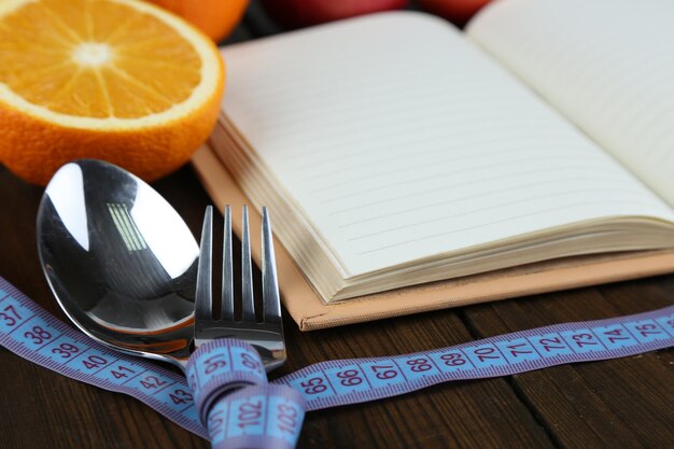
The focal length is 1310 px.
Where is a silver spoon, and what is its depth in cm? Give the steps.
Location: (120, 261)
Edge pixels: (64, 166), (182, 368)
Size in pixels = √((182 - 64)² + (368 - 166)²) = 234 px
Actual size ≈ 6.7 cm
Depth = focal length · actual size / size in pixels = 1310 · 6.7 / 234 = 37.5 cm
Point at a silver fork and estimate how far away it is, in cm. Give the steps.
Location: (269, 294)
Edge pixels: (211, 206), (267, 369)
Size in pixels = √((267 - 211)² + (369 - 206)²) = 172 px
Actual size ≈ 4.8 cm
Depth = focal length · actual size / size in pixels = 1310 · 4.8 / 172 = 36.6 cm
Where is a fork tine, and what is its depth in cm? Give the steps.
Location: (247, 274)
Edge pixels: (244, 206), (248, 321)
Size in pixels = √((248 - 244)² + (321 - 206)²) = 115 px
Actual size ≈ 3.2 cm
Depth = focal length · actual size / size in pixels = 1310 · 3.2 / 115 = 36.5 cm
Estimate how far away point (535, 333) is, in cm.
38.3
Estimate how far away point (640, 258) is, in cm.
41.2
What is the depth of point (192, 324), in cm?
36.5
